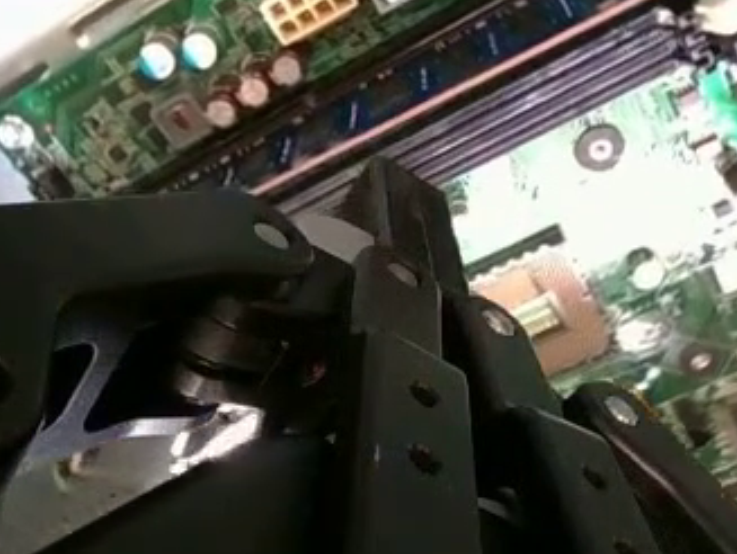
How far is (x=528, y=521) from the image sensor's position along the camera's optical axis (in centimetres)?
9.0

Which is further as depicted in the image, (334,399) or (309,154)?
(309,154)

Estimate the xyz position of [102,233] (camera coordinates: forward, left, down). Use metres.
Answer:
(0.094, 0.028, -0.005)

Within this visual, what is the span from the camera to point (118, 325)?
0.308ft

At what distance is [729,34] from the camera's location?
0.18 meters

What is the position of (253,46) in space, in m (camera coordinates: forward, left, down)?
(0.197, 0.026, -0.052)

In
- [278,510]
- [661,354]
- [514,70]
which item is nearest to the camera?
[278,510]

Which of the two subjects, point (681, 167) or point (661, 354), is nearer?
point (681, 167)

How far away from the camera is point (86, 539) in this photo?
0.07 meters

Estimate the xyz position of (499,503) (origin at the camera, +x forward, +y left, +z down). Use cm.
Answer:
(9.5, -1.4, 2.4)

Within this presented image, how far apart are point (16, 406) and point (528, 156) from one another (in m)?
0.17

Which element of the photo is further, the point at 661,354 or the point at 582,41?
the point at 661,354

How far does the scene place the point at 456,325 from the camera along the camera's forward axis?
0.12m

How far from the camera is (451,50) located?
0.587 feet

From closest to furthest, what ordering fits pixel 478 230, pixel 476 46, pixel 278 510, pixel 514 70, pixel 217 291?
pixel 278 510, pixel 217 291, pixel 476 46, pixel 514 70, pixel 478 230

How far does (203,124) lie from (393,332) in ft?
0.37

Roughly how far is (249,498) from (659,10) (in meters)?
0.15

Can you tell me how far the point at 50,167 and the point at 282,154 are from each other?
0.07 metres

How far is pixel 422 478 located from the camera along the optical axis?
7.9 centimetres

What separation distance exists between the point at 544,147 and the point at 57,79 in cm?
11.5

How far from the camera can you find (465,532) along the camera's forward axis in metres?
0.08

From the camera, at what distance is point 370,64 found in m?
0.19
